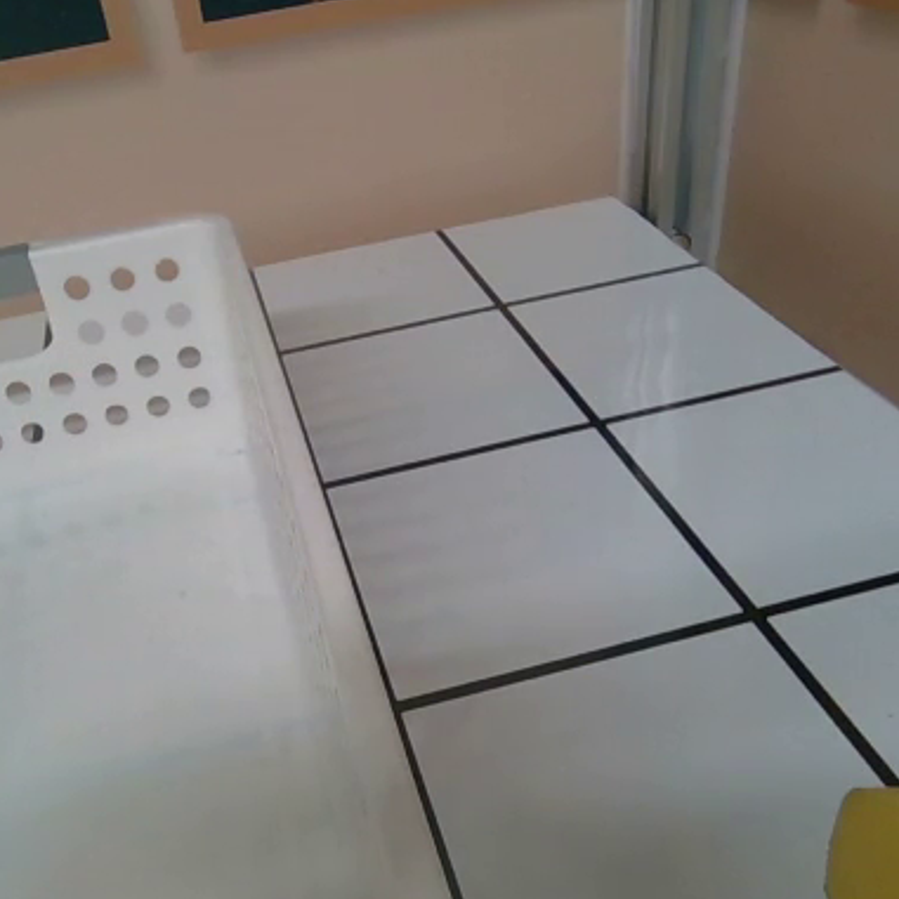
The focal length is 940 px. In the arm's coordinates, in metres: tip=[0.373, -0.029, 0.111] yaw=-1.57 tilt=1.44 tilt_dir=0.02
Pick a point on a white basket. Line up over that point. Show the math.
White basket: at (8, 609)
Going straight down, the gripper lands: below the picture
Error right in the picture ≈ -0.119 m
Error up in the picture ≈ 0.154 m
Picture right, in the arm's axes = (cos(yaw), sin(yaw)) = (cos(-1.57), sin(-1.57)) = (0.001, -1.000)
Picture up, in the arm's axes = (-sin(yaw), cos(yaw)) = (1.000, 0.001)
Move = error right × picture right + error up × picture up = -0.119 × (0.001, -1.000) + 0.154 × (1.000, 0.001) = (0.154, 0.119) m
Goal = tip + move = (0.373, -0.029) + (0.154, 0.119) = (0.527, 0.090) m
Distance to move = √(0.154² + 0.119²) = 0.195 m
Already lined up (within 0.02 m)? 0.195 ≥ 0.02, so no
